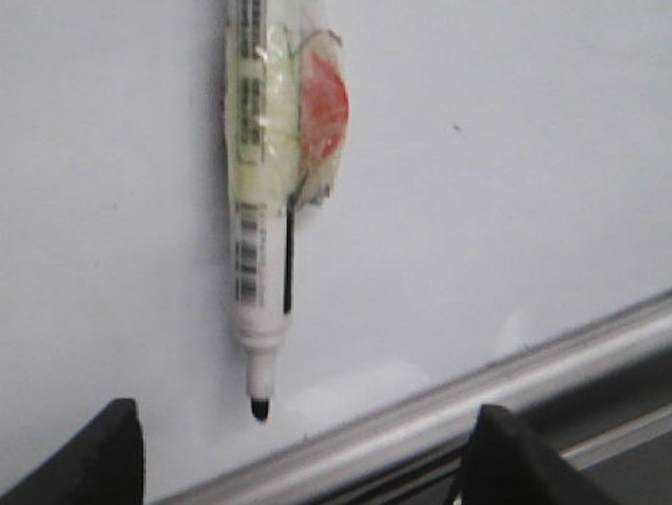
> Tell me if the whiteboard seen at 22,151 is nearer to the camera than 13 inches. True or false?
true
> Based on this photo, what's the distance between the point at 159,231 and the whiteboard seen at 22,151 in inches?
1.4 inches
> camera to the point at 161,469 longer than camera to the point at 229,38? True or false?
true
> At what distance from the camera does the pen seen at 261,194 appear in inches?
6.0 inches
